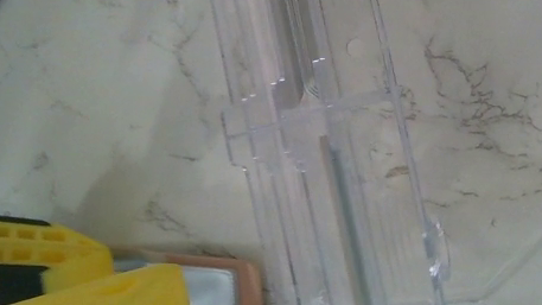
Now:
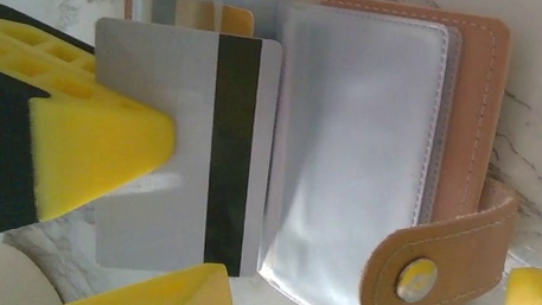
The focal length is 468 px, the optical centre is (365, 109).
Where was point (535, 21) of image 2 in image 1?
[271, 255]
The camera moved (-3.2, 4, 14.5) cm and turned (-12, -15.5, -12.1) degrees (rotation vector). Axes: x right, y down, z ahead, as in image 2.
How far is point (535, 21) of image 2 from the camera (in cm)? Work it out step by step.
In image 1: (271, 255)
Lens distortion: small
Corrected for the turn = (271, 255) rotated by (12, 15.5, 12.1) degrees = (383, 142)
Shift in x = 383 − 535 = -152 px
Pixels from centre = 383 − 365 = 18 px
Depth = (focal length × move right − pixels from centre × move ahead) ÷ shift = (468 × (-3.2) − 18 × 14.5) ÷ (-152) = (-1497.6 − 261) ÷ (-152) = -1758.6 ÷ (-152) = 11.6 cm
